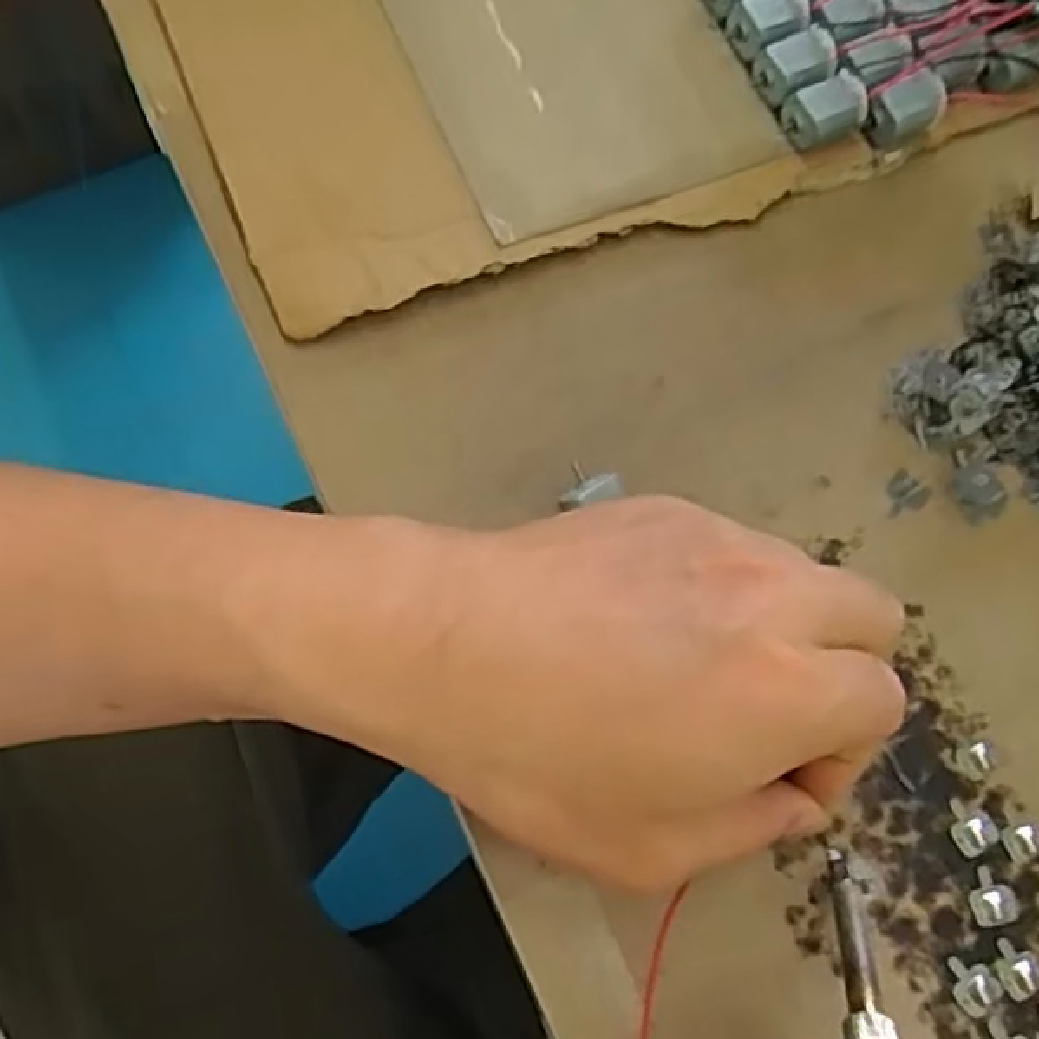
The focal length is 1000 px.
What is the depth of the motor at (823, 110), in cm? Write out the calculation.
Edge pixels: (783, 132), (866, 92)
True span ≈ 3.0 cm
Apparent span = √((866 − 783)² + (132 − 92)²) = 92 px
Distance from the camera = focal length × true span ÷ apparent span = 1000 × 3.0 ÷ 92 = 32.6 cm
